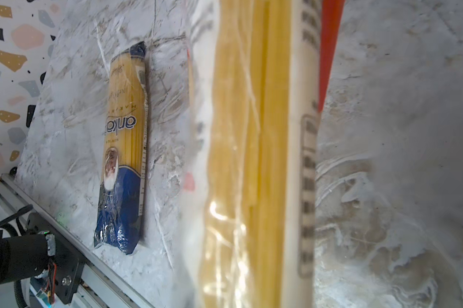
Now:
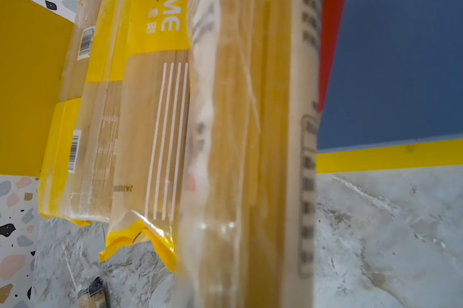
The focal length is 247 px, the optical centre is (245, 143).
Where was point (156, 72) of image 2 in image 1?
out of view
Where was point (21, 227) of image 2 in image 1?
[45, 1]
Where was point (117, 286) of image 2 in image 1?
[163, 61]
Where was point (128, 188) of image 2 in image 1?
out of view
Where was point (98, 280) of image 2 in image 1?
[141, 45]
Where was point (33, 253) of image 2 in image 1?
[54, 36]
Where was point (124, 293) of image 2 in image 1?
[171, 68]
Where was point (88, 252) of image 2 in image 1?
[128, 27]
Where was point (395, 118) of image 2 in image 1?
out of view
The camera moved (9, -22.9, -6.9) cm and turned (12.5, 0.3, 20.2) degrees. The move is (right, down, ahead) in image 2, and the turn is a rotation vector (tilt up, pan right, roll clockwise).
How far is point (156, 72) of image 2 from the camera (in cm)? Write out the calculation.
Match in image 1: out of view, so can't triangulate
Depth by eye ≈ 18.5 cm
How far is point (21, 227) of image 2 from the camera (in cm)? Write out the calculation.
Match in image 1: (45, 1)
Lens distortion: small, but non-square pixels can throw off triangulation
Depth by eye ≈ 70.4 cm
